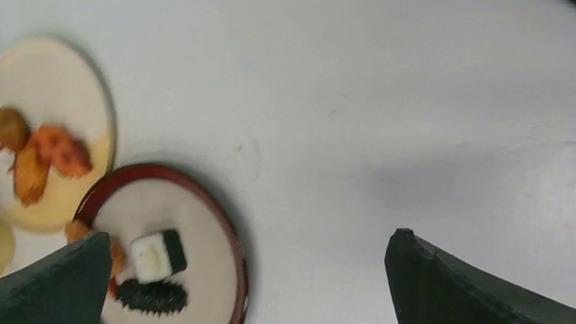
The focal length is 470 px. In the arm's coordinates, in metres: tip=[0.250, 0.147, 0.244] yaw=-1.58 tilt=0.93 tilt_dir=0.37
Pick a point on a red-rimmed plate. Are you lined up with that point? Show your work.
Red-rimmed plate: pixel (147, 199)
Going straight down, the gripper lands at: (384, 188)
Gap right in the image ≈ -0.218 m
Gap up in the image ≈ -0.015 m
Image right, in the arm's axes = (cos(yaw), sin(yaw)) = (cos(-1.58), sin(-1.58)) = (-0.009, -1.000)
Image up, in the arm's axes = (-sin(yaw), cos(yaw)) = (1.000, -0.009)
Move = gap right × image right + gap up × image up = -0.218 × (-0.009, -1.000) + (-0.015) × (1.000, -0.009) = (-0.013, 0.218) m
Goal = tip + move = (0.250, 0.147) + (-0.013, 0.218) = (0.237, 0.365) m
Distance to move = √((-0.013)² + 0.218²) = 0.218 m
Lined up (within 0.02 m)? 0.218 ≥ 0.02, so no
